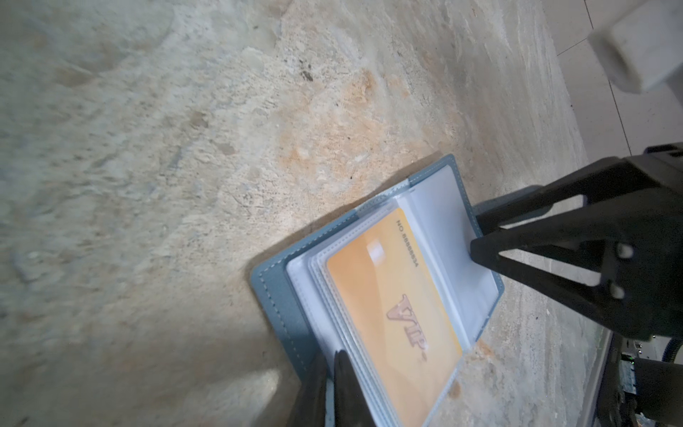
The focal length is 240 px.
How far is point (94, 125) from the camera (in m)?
0.075
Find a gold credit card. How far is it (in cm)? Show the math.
Position in the image: (378, 269)
Opposite edges: (362, 233), (438, 396)
Span in pixels = sqrt((438 - 362)^2 + (396 - 233)^2) = 180 px
Actual span: about 8.6 cm
Depth = focal length * actual span / span in pixels = 240 * 8.6 / 180 = 11.5 cm
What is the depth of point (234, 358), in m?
0.085
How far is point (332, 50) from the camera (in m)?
0.136
